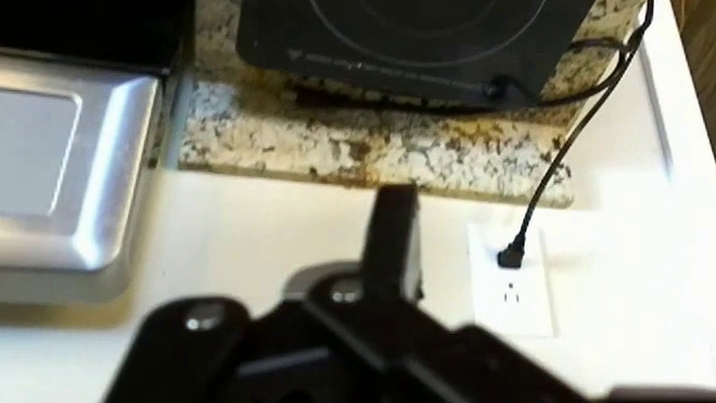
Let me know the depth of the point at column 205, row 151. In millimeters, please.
Roughly 830 mm
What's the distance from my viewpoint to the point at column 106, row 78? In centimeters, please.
Roughly 68.1 cm
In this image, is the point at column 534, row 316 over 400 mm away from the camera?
Yes
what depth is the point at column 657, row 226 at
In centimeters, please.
Roughly 88.5 cm
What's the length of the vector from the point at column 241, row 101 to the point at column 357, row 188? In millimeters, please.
Roughly 153 mm
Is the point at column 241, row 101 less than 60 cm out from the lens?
No
